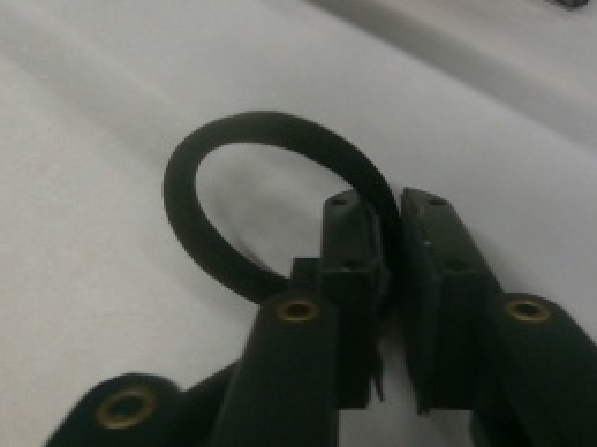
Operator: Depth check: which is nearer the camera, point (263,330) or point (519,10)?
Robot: Point (263,330).
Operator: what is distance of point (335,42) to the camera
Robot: 145 millimetres.
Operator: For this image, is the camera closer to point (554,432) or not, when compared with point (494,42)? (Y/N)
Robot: Y.
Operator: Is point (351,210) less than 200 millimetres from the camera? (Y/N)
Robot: Y.
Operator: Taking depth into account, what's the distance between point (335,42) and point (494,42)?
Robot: 46 millimetres.
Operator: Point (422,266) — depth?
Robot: 80 millimetres.
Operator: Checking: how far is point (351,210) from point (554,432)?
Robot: 52 millimetres.
